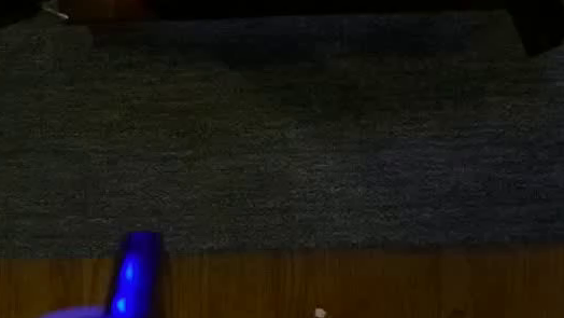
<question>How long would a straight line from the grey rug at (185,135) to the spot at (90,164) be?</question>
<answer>~18 centimeters</answer>
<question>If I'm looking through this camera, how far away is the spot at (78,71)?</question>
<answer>~136 centimeters</answer>
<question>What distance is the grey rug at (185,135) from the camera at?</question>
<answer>~137 centimeters</answer>
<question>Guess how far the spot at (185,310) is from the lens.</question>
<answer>~139 centimeters</answer>
